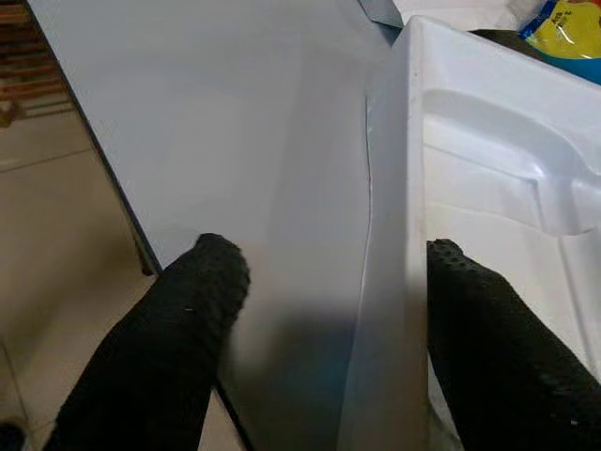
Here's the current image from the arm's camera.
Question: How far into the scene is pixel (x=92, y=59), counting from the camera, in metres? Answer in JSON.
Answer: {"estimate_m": 0.130}

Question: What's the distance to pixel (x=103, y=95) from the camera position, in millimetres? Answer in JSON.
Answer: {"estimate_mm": 123}

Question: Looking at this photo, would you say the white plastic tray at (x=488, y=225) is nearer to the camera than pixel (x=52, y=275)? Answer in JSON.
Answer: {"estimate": true}

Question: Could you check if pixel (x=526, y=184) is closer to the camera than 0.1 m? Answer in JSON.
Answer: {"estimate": false}

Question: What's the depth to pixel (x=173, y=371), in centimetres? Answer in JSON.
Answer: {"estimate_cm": 6.0}

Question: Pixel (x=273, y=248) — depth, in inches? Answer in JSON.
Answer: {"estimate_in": 4.5}

